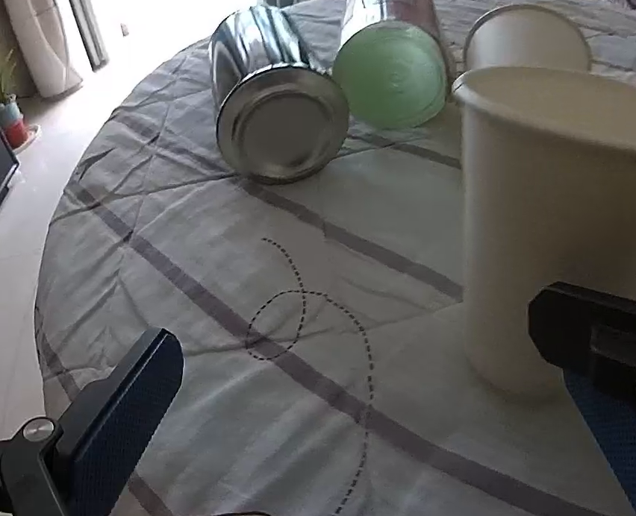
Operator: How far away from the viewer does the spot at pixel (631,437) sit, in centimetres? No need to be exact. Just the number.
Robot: 7
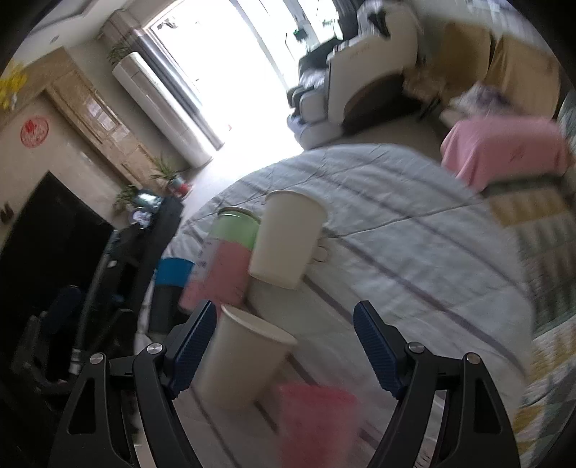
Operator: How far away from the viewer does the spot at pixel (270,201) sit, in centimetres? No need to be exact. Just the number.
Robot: 23
